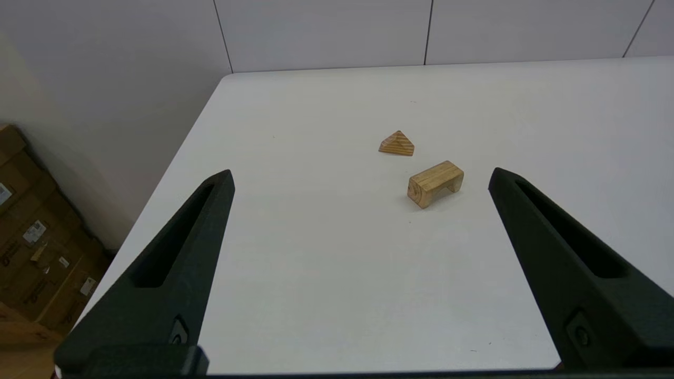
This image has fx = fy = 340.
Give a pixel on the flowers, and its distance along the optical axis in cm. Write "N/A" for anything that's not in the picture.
N/A
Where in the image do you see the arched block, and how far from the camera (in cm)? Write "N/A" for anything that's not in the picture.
(435,183), 39 centimeters
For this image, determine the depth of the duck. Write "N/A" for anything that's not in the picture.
N/A
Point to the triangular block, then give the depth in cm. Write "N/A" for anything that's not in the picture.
(397,143), 48 centimeters
